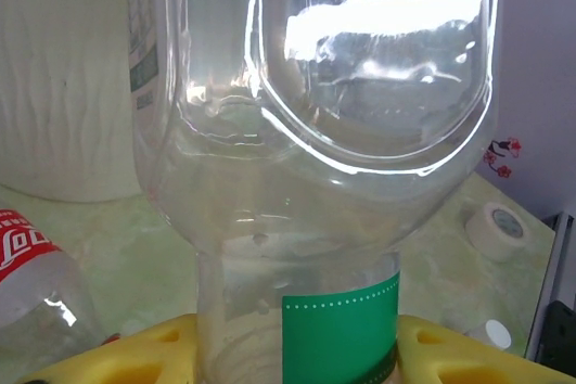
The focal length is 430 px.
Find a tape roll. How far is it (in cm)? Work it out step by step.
Position in the image: (495, 229)
Opposite edges: (477, 211), (516, 250)
Span in the image = sqrt((516 - 477)^2 + (250 - 211)^2) = 55 px
Real span: about 6.2 cm
Depth = focal length * real span / span in the image = 430 * 6.2 / 55 = 48.5 cm
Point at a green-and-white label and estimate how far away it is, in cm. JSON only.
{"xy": [338, 336], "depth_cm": 6.7}
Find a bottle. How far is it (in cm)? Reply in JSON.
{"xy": [13, 283], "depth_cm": 24.4}
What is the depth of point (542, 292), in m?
0.508
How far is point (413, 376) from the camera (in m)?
0.065
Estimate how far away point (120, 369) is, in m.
0.071
